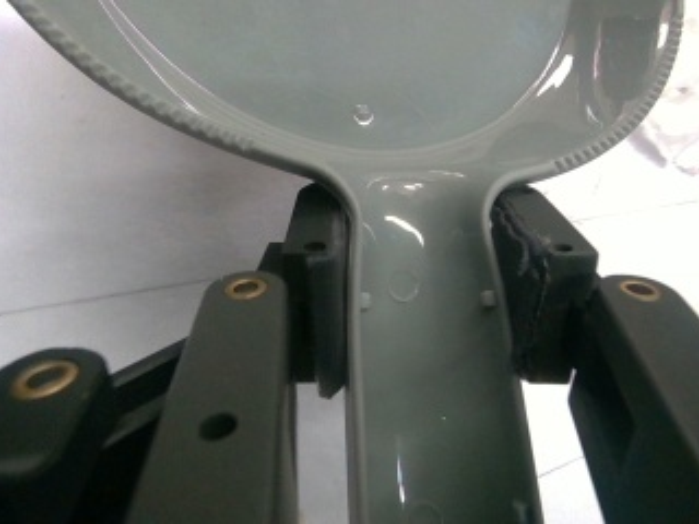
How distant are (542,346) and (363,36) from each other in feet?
0.34

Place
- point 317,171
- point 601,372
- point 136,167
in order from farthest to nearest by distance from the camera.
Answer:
point 136,167 → point 317,171 → point 601,372

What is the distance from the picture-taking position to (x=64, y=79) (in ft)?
0.60

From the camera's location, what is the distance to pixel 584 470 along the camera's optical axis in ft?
0.53

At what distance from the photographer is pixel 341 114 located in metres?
0.13

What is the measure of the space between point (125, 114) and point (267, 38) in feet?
0.26

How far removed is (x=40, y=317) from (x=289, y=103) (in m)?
0.10

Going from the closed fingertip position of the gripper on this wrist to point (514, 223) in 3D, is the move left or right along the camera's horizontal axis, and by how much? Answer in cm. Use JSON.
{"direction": "right", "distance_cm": 2.0}

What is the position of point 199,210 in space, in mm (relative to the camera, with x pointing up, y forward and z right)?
(18, 172, -53)

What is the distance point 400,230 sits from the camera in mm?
102

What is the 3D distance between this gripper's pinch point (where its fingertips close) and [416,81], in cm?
5.9

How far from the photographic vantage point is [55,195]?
0.530ft

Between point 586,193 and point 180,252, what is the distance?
189 millimetres

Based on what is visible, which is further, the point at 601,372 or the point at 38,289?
the point at 38,289

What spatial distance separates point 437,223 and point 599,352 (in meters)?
0.04

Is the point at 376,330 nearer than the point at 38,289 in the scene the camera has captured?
Yes

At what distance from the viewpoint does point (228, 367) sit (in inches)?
2.49

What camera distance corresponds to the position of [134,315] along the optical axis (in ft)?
0.49

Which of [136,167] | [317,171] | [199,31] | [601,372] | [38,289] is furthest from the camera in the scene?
[136,167]

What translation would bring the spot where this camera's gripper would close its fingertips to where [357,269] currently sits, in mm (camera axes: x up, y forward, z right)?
(-6, -14, -11)

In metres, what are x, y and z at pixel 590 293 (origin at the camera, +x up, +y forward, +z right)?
(-0.006, 0.080, 0.042)

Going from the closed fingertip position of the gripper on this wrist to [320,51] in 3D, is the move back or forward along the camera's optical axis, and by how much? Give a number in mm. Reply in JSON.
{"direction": "forward", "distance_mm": 29}

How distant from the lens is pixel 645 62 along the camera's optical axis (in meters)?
0.13

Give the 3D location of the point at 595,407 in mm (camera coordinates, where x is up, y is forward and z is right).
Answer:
(-24, 76, 41)

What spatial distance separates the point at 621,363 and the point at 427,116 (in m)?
0.09

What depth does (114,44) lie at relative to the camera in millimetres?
106

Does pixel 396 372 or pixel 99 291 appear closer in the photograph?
pixel 396 372
